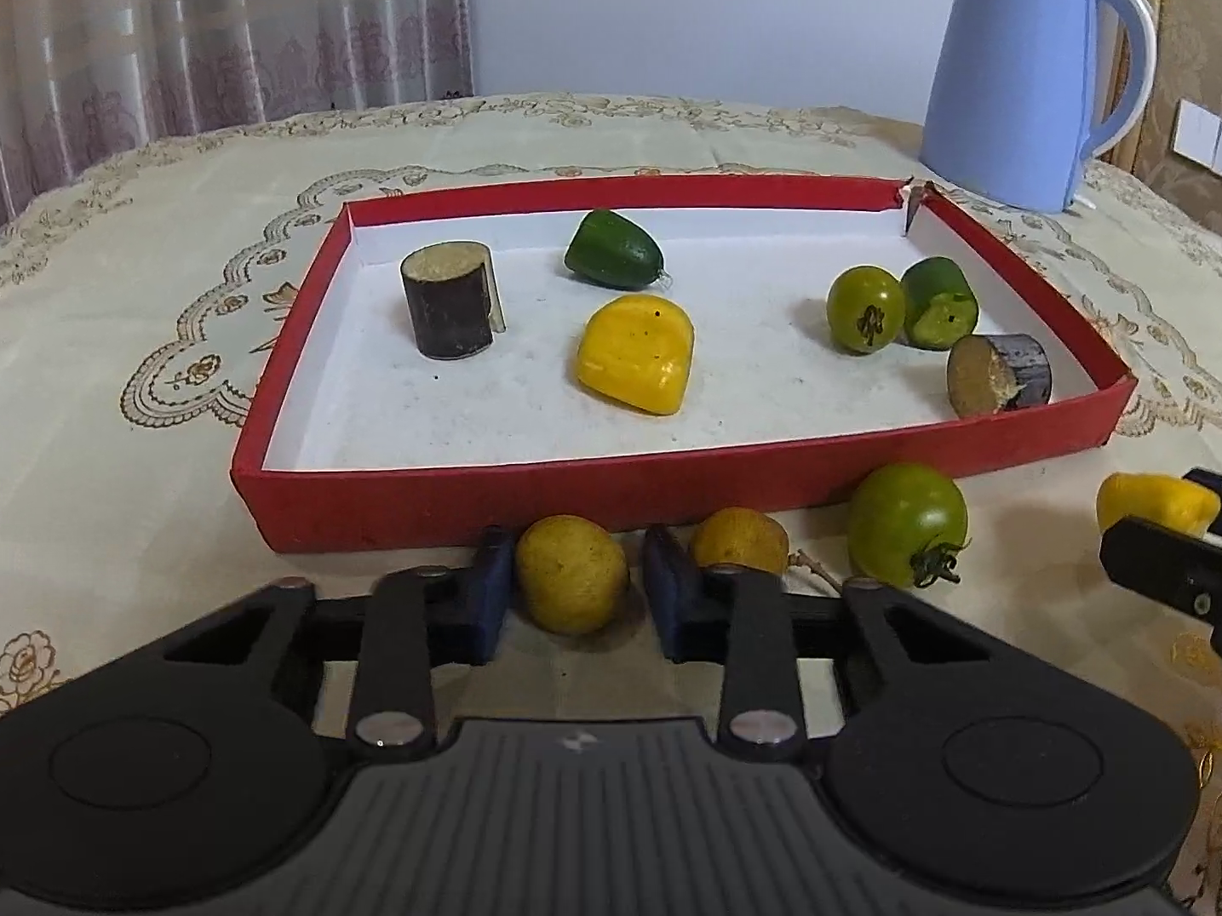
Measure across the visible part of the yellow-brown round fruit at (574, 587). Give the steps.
Real size ≈ 2.9 cm
Endpoints: (567, 515), (579, 636)
Size in the image = √((579 − 567)² + (636 − 515)²) = 122 px
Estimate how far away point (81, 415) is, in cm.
21.3
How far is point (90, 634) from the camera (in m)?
0.135
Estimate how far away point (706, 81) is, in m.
1.144
